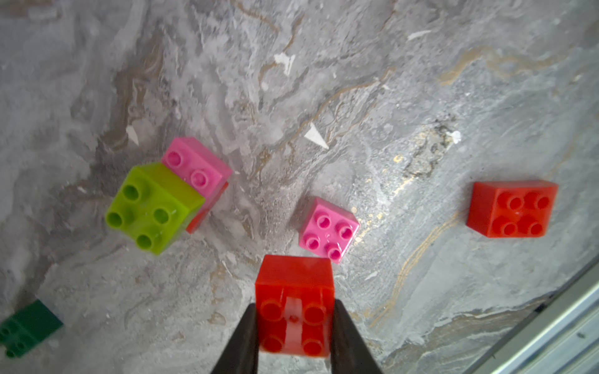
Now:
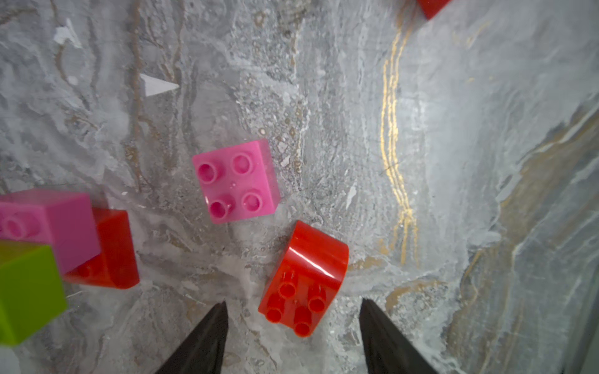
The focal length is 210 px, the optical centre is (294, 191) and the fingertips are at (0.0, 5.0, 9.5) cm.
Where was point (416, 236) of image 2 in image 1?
[386, 317]
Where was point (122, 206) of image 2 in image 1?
[228, 179]
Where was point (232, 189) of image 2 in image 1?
[329, 240]
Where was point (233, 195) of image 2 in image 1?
[327, 243]
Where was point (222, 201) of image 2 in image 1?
[320, 242]
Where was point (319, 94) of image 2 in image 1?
[396, 216]
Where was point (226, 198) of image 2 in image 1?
[320, 240]
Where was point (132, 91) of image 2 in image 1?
[298, 126]
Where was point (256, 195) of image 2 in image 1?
[338, 251]
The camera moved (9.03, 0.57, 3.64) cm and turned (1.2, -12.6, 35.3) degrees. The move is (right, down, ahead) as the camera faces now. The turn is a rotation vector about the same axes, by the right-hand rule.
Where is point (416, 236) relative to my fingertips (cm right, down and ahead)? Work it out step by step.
Match in image 1: (386, 317)
Lens distortion: small
Corrected for the turn = (386, 317) rotated by (-1.2, 12.6, -35.3) degrees = (520, 239)
Disparity in x = 520 − 416 = 104 px
Pixels from centre = 520 − 294 = 226 px
Depth = (focal length × move right − pixels from centre × move ahead) / disparity = (210 × 9.03 − 226 × 3.64) / 104 = (1896.3 − 822.64) / 104 = 1073.66 / 104 = 10.3 cm
Right of the camera = (x − centre x) × depth / focal length = (416 − 294) × 10.3 / 210 = 6.0 cm
Down from the camera = (y − centre y) × depth / focal length = (236 − 191) × 10.3 / 210 = 2.2 cm
Offset = (right, down, depth) − fingertips = (6.0, 2.2, 10.3) − (0.0, 5.0, 9.5) = (6.0, -2.8, 0.8) cm
Between the fingers? no
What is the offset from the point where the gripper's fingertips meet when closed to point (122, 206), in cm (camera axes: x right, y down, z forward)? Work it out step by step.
Match in image 1: (228, 179)
Lens distortion: small
Corrected for the turn = (228, 179) rotated by (-1.2, 12.6, -35.3) degrees = (280, 209)
Disparity in x = 280 − 122 = 158 px
Pixels from centre = 280 − 294 = -14 px
Depth = (focal length × move right − pixels from centre × move ahead) / disparity = (210 × 9.03 − (-14) × 3.64) / 158 = (1896.3 − (-50.96)) / 158 = 1947.26 / 158 = 12.3 cm
Right of the camera = (x − centre x) × depth / focal length = (122 − 294) × 12.3 / 210 = -10.1 cm
Down from the camera = (y − centre y) × depth / focal length = (206 − 191) × 12.3 / 210 = 0.9 cm
Offset = (right, down, depth) − fingertips = (-10.1, 0.9, 12.3) − (0.0, 5.0, 9.5) = (-10.1, -4.1, 2.8) cm
Between the fingers? no
